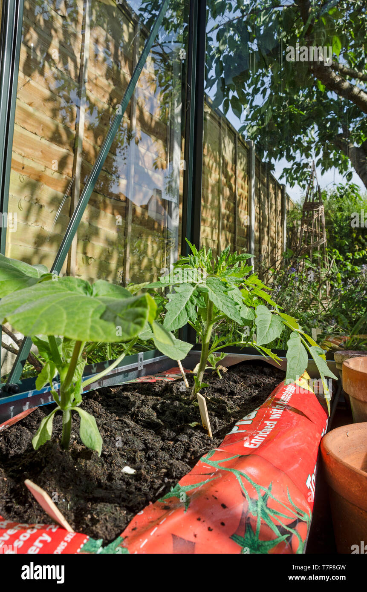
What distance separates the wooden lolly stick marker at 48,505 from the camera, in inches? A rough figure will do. 15
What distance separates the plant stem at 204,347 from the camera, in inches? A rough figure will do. 28
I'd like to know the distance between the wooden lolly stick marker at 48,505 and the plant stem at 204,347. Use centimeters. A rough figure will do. 38
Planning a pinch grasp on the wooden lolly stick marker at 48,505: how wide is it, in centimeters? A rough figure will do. 1
